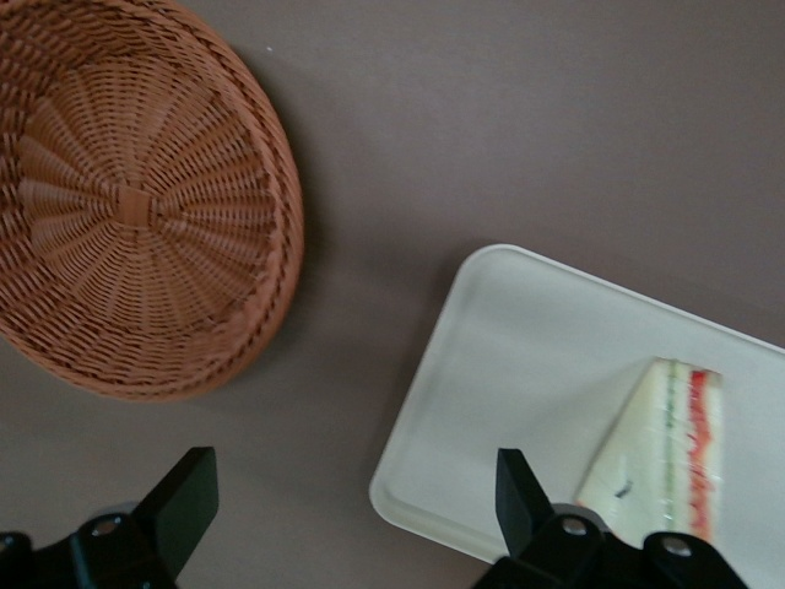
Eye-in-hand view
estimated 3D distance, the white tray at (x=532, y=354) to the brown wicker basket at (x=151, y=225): 0.316 meters
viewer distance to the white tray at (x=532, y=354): 0.371 meters
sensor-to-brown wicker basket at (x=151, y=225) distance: 0.373 meters
